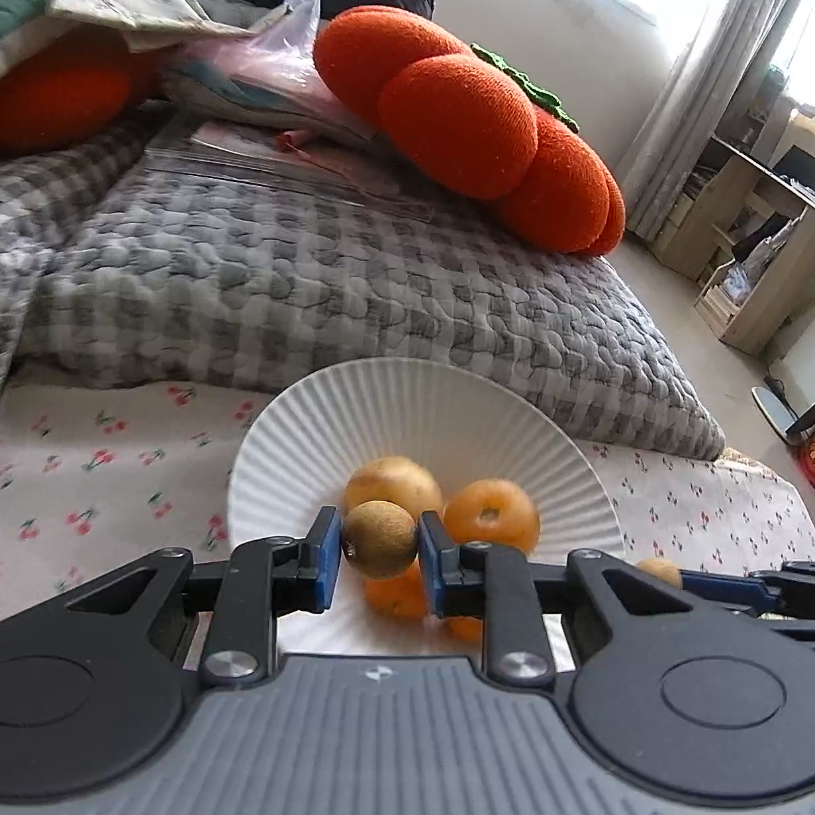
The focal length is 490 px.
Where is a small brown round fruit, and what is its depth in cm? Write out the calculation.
Pixel: (380, 537)
Edges: (377, 500), (381, 579)
Span in the image = sqrt((381 - 377)^2 + (579 - 500)^2) = 79 px
Physical span ≈ 2.3 cm
Depth = focal length * physical span / span in the image = 490 * 2.3 / 79 = 14.3 cm
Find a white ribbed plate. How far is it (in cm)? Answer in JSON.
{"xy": [426, 405], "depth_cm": 29.2}
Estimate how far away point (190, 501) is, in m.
0.24
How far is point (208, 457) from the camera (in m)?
0.26
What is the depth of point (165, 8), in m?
0.30
